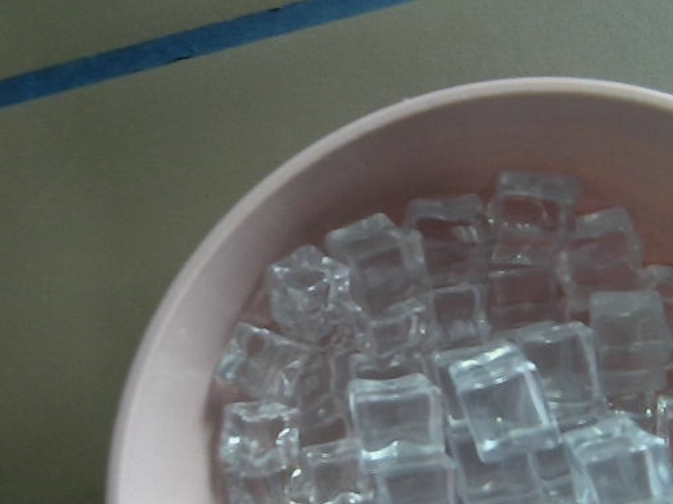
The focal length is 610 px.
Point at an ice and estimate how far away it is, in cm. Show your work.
Pixel: (397, 414)
Edges: (355, 422), (441, 409)
Size in pixels = sqrt((441 - 355)**2 + (422 - 409)**2) = 87 px
Real size ~ 2.6 cm
Depth = focal length * real size / size in pixels = 610 * 2.6 / 87 = 18.2 cm
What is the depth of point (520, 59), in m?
0.232
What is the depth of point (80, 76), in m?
0.230
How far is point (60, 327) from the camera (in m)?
0.235
